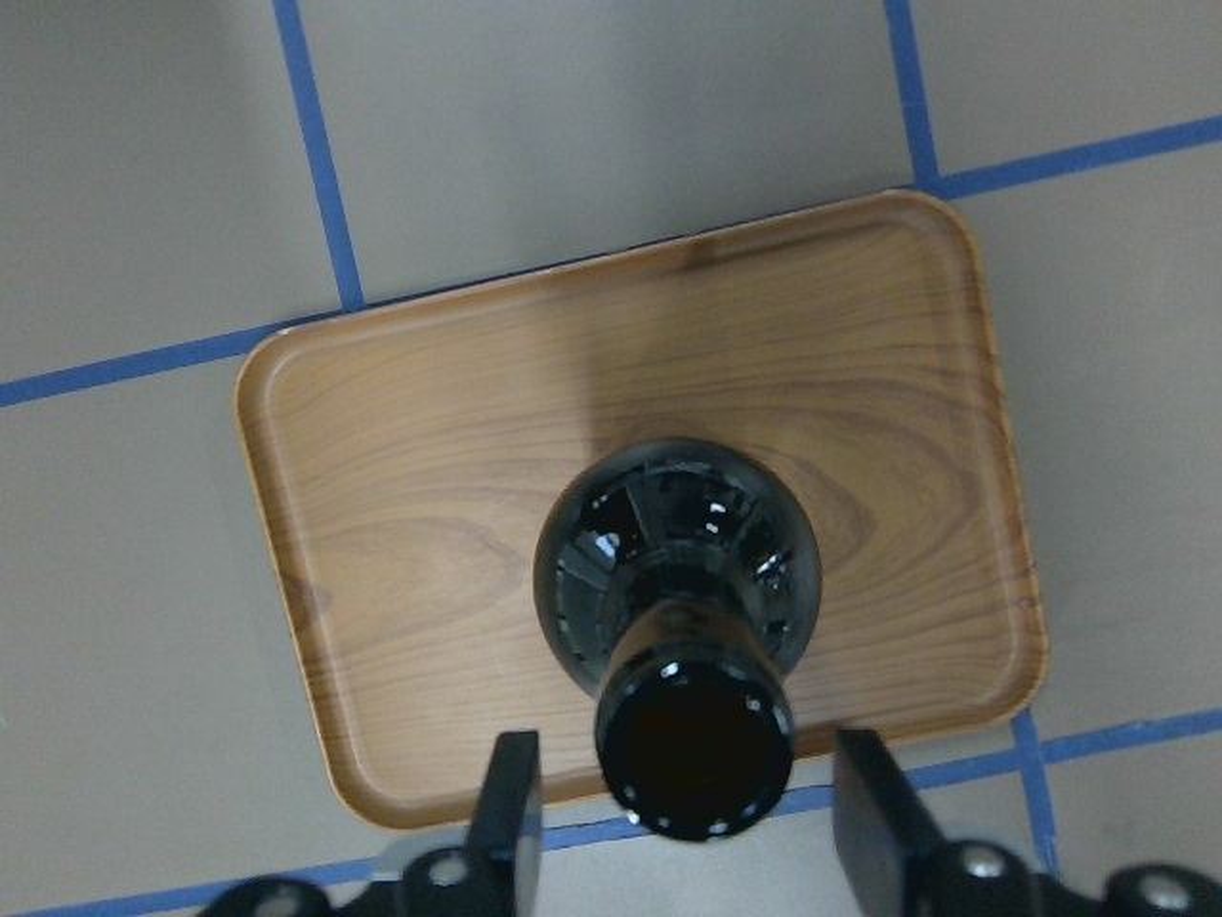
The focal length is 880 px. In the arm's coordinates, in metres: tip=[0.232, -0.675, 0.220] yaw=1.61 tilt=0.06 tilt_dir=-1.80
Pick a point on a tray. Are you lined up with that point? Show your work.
Tray: pixel (816, 342)
Where the gripper would land: (677, 551)
Gap right in the picture: about 0.057 m
Gap up in the picture: about 0.087 m
Picture right, in the arm's axes = (cos(yaw), sin(yaw)) = (cos(1.61), sin(1.61)) = (-0.039, 0.999)
Picture up, in the arm's axes = (-sin(yaw), cos(yaw)) = (-0.999, -0.039)
Move = gap right * picture right + gap up * picture up = 0.057 * (-0.039, 0.999) + 0.087 * (-0.999, -0.039) = (-0.089, 0.054) m
Goal = tip + move = (0.232, -0.675) + (-0.089, 0.054) = (0.143, -0.621) m
Distance to move = sqrt((-0.089)^2 + 0.054^2) = 0.104 m
Lined up (within 0.02 m)? 0.104 >= 0.02, so no
